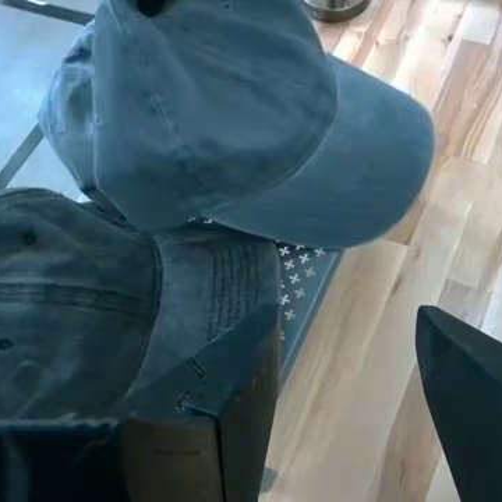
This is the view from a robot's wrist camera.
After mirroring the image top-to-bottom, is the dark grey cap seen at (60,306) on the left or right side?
left
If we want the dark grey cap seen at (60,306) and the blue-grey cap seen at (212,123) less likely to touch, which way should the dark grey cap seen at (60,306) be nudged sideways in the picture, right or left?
left
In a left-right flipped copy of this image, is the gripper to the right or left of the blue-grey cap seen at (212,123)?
left
